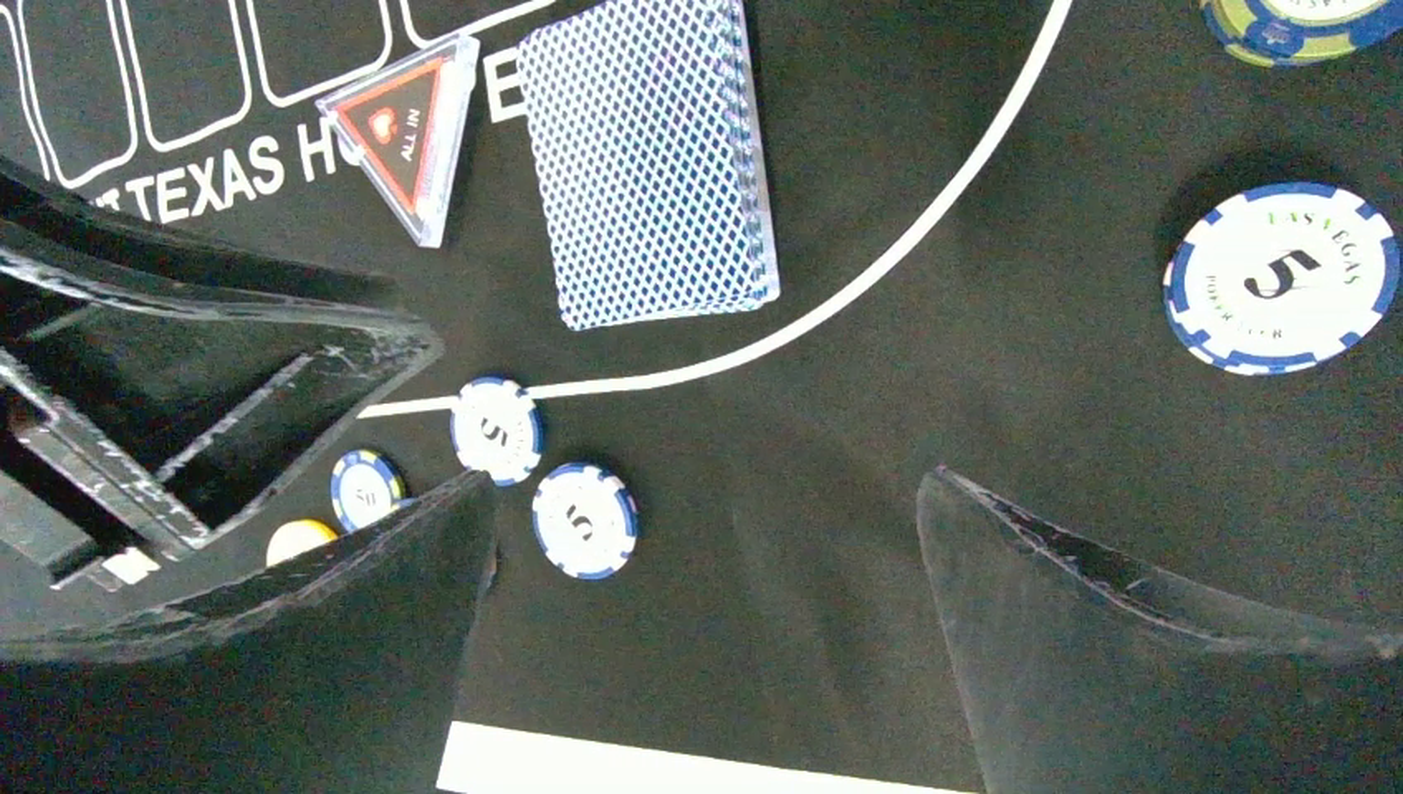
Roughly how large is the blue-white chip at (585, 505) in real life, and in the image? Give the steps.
Actual span ≈ 4.1 cm
Edge pixels: (585, 463), (585, 579)
Span in pixels = 579 − 463 = 116 px
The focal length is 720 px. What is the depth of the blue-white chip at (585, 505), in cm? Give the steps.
Distance from the camera = focal length × actual span ÷ span in pixels = 720 × 4.1 ÷ 116 = 25.4 cm
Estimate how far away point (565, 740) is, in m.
0.270
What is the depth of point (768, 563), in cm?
22.5
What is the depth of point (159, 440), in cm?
16.9
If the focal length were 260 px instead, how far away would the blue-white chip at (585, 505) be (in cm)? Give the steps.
Distance from the camera = focal length × actual span ÷ span in pixels = 260 × 4.1 ÷ 116 = 9.2 cm
